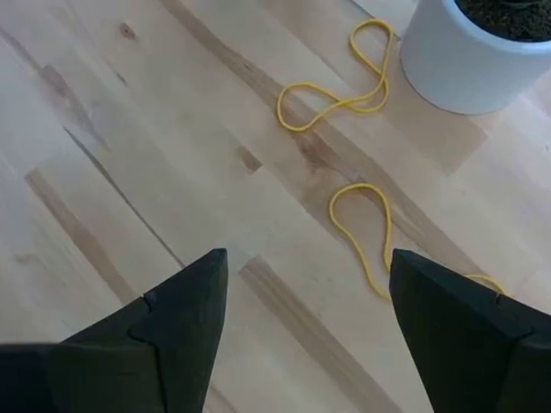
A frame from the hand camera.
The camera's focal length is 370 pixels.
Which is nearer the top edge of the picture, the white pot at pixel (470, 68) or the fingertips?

The white pot at pixel (470, 68).

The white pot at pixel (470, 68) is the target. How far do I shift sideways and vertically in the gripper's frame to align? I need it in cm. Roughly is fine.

Right: 10 centimeters, up: 5 centimeters.

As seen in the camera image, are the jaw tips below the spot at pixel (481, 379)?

No.

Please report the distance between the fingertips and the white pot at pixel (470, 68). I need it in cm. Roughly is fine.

Roughly 18 centimeters.

